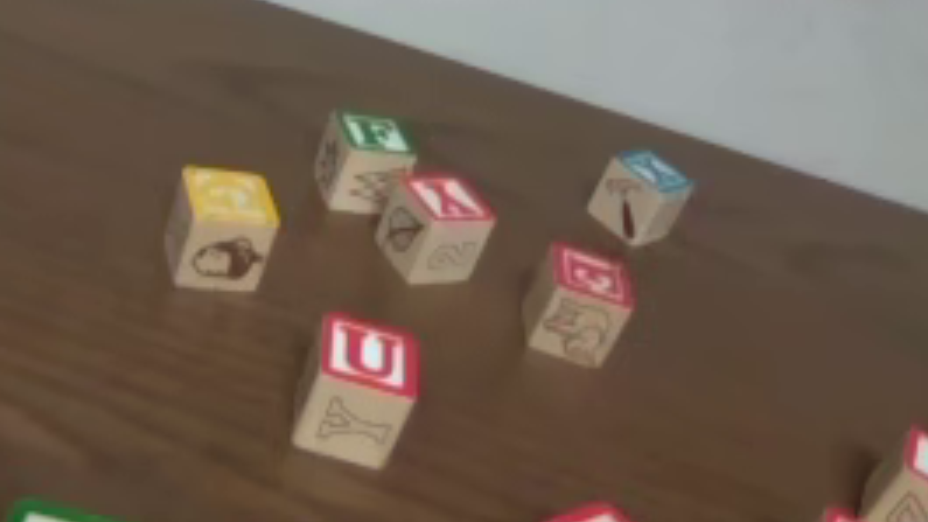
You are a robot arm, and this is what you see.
Question: A crop window starts centred on the image; to bring it closer to the yellow-faced cube at <225, 222>, should it slide left or right?
Answer: left

Question: For someone facing the lens head-on, which arm, right or left, could reach the yellow-faced cube at <225, 222> without crossing their body?
Answer: right

